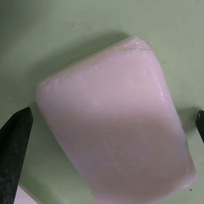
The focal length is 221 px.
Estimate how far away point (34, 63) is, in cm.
12.0
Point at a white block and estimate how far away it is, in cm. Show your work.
Pixel: (116, 126)
Edge pixels: (66, 155), (174, 104)
Span in the image = sqrt((174 - 66)^2 + (155 - 104)^2) = 119 px
True span: about 5.8 cm
Distance = focal length * true span / span in the image = 221 * 5.8 / 119 = 10.8 cm
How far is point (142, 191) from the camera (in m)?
0.120
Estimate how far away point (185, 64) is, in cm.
11.6
